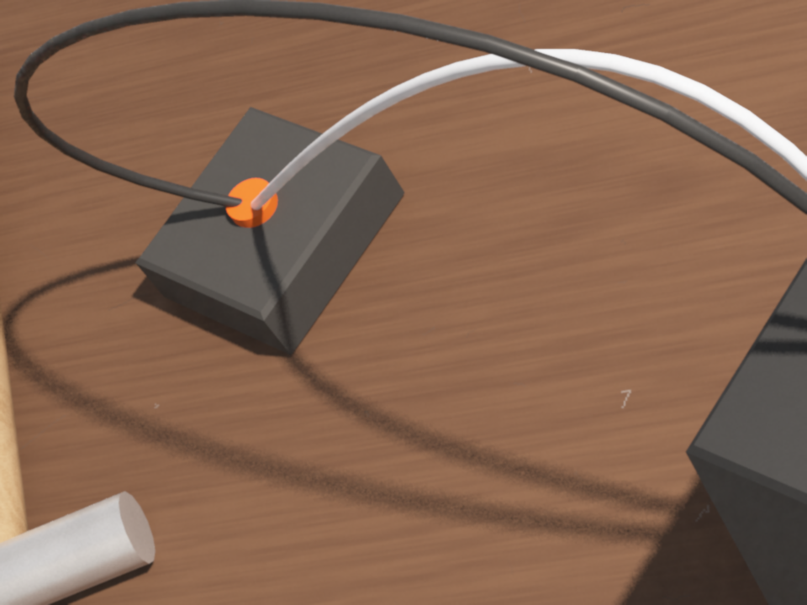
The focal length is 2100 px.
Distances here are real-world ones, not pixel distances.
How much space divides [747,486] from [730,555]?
0.123 m

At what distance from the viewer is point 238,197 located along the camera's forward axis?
2.527 feet

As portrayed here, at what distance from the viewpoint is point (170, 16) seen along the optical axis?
533 mm

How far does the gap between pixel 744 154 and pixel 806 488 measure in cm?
9.6

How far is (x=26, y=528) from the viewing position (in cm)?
75.3

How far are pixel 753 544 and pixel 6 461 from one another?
303 millimetres

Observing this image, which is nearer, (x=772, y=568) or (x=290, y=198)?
(x=772, y=568)

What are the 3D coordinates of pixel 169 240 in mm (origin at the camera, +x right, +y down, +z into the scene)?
(-87, -23, 778)

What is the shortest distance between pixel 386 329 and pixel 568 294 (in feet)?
0.225

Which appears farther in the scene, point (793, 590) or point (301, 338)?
point (301, 338)

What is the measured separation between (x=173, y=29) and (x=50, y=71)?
5.8cm

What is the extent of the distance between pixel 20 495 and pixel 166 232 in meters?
0.111

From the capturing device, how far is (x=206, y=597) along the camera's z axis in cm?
72.2

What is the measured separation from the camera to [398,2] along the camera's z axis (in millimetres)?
841

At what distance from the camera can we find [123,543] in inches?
28.33

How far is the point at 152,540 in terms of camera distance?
742mm

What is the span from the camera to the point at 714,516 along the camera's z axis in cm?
66.7

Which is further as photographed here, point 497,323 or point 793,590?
point 497,323

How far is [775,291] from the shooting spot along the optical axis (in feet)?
2.309

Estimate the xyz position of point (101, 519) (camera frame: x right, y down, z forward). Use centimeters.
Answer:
(-10.4, 7.5, 72.3)

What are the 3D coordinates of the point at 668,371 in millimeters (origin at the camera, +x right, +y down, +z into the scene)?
(89, 23, 702)
